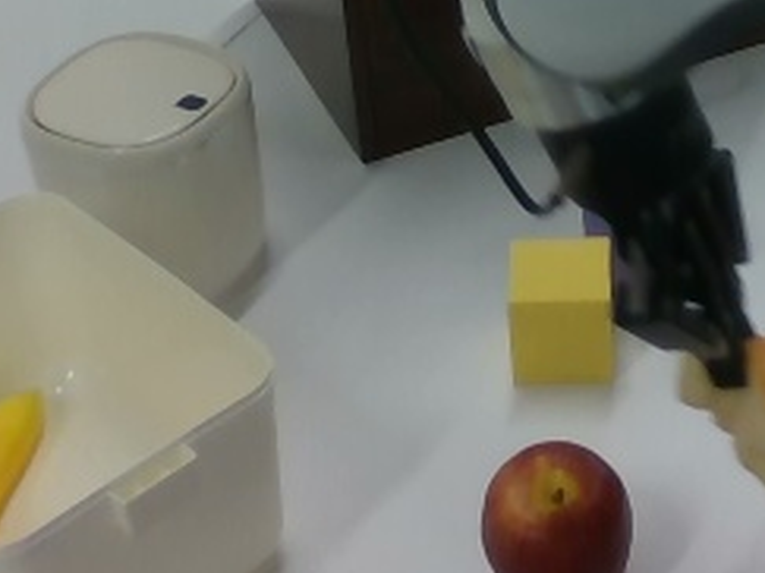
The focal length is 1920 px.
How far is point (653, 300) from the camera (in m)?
0.868
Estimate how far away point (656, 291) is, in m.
0.880
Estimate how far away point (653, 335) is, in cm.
88.5
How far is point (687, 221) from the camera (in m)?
0.888
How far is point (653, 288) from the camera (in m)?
0.878
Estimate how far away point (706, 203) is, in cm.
90.8
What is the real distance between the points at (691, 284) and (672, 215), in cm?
4.1
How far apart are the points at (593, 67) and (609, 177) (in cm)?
16.4
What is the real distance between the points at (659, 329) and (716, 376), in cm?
7.3
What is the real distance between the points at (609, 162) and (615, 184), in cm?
1.2
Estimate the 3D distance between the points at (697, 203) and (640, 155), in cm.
6.8
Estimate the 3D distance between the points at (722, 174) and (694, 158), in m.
0.084
